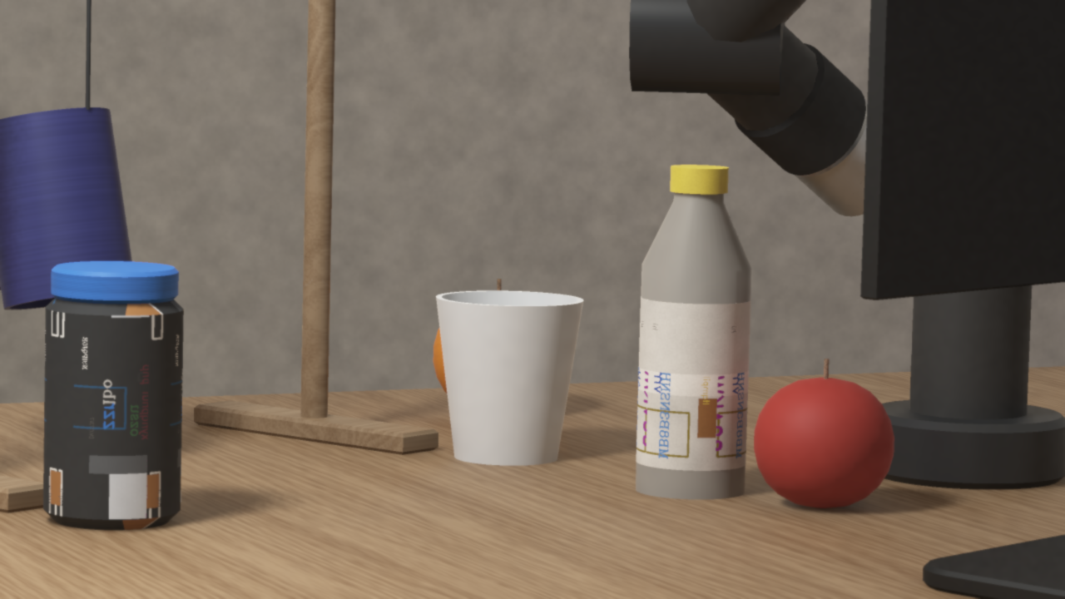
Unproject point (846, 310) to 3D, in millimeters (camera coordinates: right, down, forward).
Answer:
(465, 17, 5337)

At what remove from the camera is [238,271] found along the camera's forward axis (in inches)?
200.80

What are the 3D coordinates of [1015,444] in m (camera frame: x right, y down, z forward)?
(0.256, 0.077, 1.910)

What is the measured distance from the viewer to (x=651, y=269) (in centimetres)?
185.6

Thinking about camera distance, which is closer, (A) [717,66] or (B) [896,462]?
(B) [896,462]

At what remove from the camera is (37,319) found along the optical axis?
503.5cm

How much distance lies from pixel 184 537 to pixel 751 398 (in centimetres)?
64.1

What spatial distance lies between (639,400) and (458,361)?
5.01 inches

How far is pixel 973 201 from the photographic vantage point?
1487 mm

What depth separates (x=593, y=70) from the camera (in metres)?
5.200

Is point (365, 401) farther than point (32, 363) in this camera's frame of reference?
No

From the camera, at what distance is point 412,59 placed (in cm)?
513.1

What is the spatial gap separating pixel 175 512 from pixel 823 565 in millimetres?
313

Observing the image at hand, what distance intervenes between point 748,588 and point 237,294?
3.537 m

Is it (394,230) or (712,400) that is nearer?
(712,400)

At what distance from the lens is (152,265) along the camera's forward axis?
1740 millimetres

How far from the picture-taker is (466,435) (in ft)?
6.433
